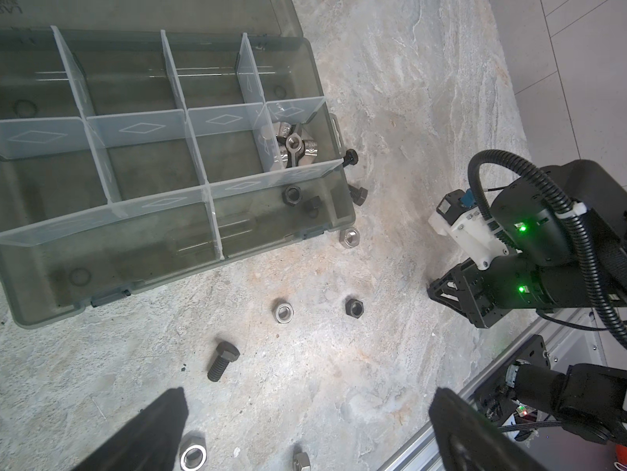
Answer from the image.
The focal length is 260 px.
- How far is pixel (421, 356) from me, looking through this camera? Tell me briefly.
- That's 0.386 m.
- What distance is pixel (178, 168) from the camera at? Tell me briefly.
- 0.275 m.
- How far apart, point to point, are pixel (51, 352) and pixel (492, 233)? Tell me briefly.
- They're about 0.454 m apart.
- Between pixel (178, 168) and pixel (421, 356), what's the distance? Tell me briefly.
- That's roughly 0.395 m.
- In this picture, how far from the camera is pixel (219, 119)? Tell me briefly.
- Around 0.265 m.
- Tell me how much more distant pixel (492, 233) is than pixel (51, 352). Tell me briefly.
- Something like 0.095 m.
